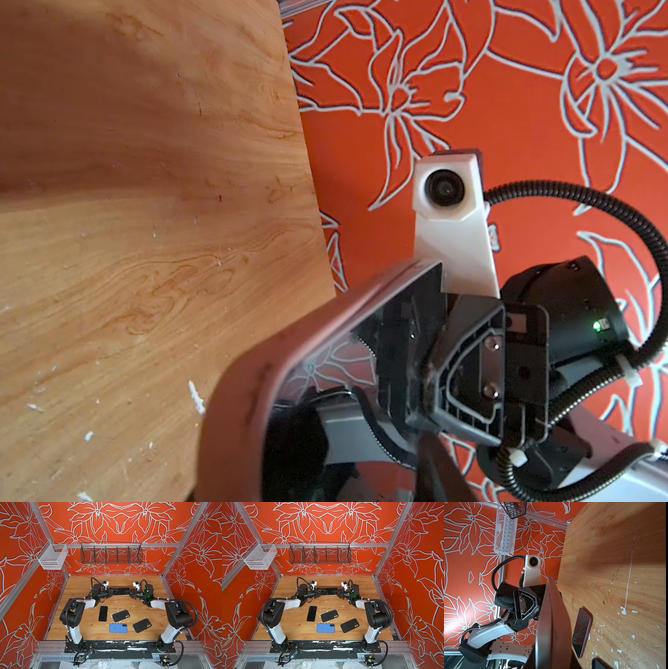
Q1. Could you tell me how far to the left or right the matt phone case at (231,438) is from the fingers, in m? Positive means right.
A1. -0.015

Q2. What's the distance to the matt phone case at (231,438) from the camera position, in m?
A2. 0.066

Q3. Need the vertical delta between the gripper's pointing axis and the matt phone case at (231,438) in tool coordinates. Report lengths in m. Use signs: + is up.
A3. 0.028

